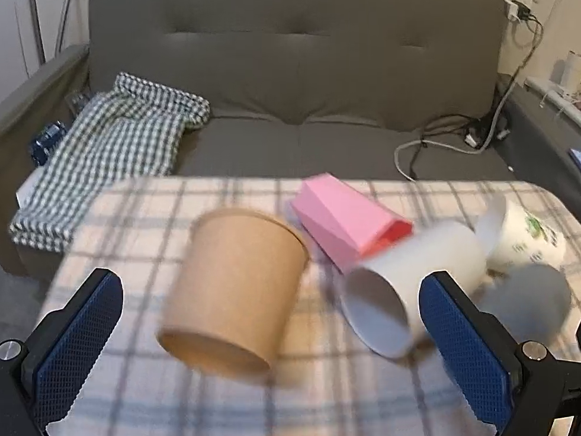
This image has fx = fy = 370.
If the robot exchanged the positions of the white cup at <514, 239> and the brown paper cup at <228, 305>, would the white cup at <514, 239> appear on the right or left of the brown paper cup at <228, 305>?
left
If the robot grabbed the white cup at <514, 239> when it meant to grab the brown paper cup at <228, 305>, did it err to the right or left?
right
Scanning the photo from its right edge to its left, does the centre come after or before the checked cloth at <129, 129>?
before
